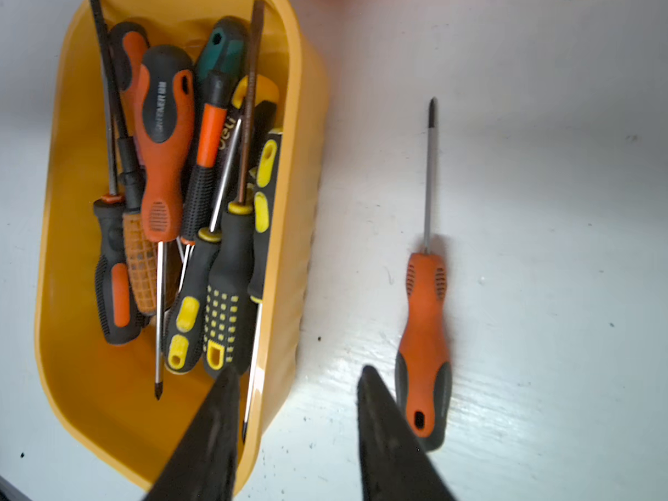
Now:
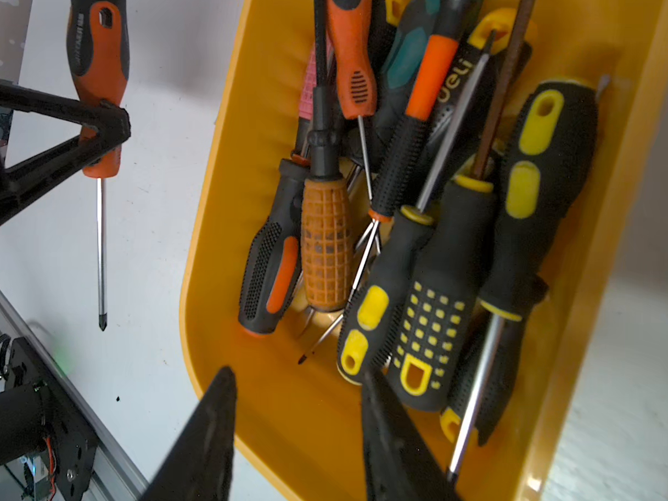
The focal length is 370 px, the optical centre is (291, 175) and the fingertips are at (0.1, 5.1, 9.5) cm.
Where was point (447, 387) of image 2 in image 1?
[240, 359]
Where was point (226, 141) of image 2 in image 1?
[58, 189]
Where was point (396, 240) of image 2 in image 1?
[199, 257]
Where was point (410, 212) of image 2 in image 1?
[204, 234]
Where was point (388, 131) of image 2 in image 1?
[186, 174]
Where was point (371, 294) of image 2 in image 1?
[185, 304]
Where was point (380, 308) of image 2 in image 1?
[193, 312]
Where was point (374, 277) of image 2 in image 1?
[186, 290]
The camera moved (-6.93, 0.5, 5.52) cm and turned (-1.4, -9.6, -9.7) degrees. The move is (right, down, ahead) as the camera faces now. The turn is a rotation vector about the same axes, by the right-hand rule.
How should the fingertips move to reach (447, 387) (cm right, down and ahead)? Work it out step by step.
Same point in image 1: (240, 359)
Lens distortion: small
Without the rotation = (240, 359) rotated by (1.4, 9.6, 9.7) degrees = (274, 339)
Disparity in x = 274 − 447 = -173 px
Pixels from centre = 274 − 291 = -17 px
Depth = (focal length × move right − pixels from centre × move ahead) ÷ disparity = (370 × (-6.93) − (-17) × 5.52) ÷ (-173) = (-2564.1 − (-93.84)) ÷ (-173) = -2470.26 ÷ (-173) = 14.3 cm
Right of the camera ≈ 6.0 cm
Down from the camera ≈ 7.7 cm
Offset = (right, down, depth) − fingertips = (6.0, 7.7, 14.3) − (0.1, 5.1, 9.5) = (5.9, 2.6, 4.8) cm
Between the fingers? no
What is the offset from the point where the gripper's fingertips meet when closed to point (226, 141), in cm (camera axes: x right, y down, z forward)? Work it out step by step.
Same point in image 1: (58, 189)
Lens distortion: small
Without the rotation = (58, 189) rotated by (1.4, 9.6, 9.7) degrees = (138, 148)
Disparity in x = 138 − 226 = -88 px
Pixels from centre = 138 − 291 = -153 px
Depth = (focal length × move right − pixels from centre × move ahead) ÷ disparity = (370 × (-6.93) − (-153) × 5.52) ÷ (-88) = (-2564.1 − (-844.56)) ÷ (-88) = -1719.54 ÷ (-88) = 19.5 cm
Right of the camera ≈ -3.5 cm
Down from the camera ≈ -1.6 cm
Offset = (right, down, depth) − fingertips = (-3.5, -1.6, 19.5) − (0.1, 5.1, 9.5) = (-3.6, -6.7, 10.0) cm
Between the fingers? no
